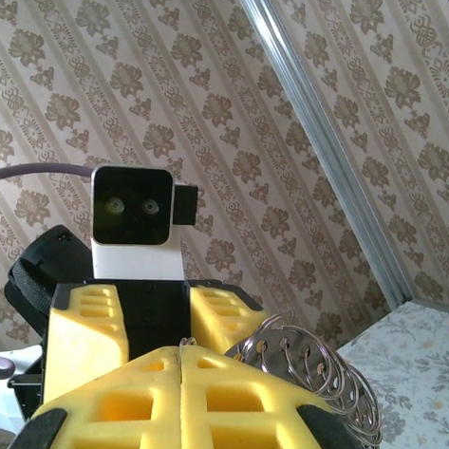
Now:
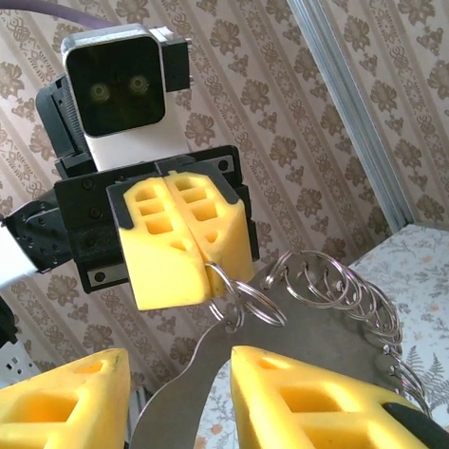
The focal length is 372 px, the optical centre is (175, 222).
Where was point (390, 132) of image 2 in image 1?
[383, 207]
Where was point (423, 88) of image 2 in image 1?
[414, 168]
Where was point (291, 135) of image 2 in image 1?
[283, 206]
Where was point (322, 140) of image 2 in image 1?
[315, 212]
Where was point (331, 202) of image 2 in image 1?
[325, 275]
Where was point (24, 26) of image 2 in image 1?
[18, 95]
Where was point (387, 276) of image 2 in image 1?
[386, 361]
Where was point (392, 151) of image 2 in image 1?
[386, 226]
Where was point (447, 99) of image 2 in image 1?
[438, 180]
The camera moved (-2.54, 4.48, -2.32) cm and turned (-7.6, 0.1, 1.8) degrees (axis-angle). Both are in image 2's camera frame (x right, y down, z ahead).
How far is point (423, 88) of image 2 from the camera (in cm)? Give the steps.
Same point in image 1: (414, 168)
Lens distortion: small
Without the rotation = (414, 168) rotated by (7.6, -0.1, -1.8) degrees = (418, 109)
Shift in y = 109 - 88 = 21 px
Pixels from centre = 109 - 222 = -113 px
Depth = (focal length × move down - pixels from centre × move ahead) / shift = (372 × 4.48 - (-113) × (-2.32)) / 21 = (1666.56 - 262.16) / 21 = 1404.4 / 21 = 66.9 cm
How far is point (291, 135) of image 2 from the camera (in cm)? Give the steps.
Same point in image 1: (283, 206)
Lens distortion: small
Without the rotation = (283, 206) rotated by (7.6, -0.1, -1.8) degrees = (283, 153)
Shift in y = 153 - 135 = 18 px
Pixels from centre = 153 - 222 = -69 px
Depth = (focal length × move down - pixels from centre × move ahead) / shift = (372 × 4.48 - (-69) × (-2.32)) / 18 = (1666.56 - 160.08) / 18 = 1506.48 / 18 = 83.7 cm
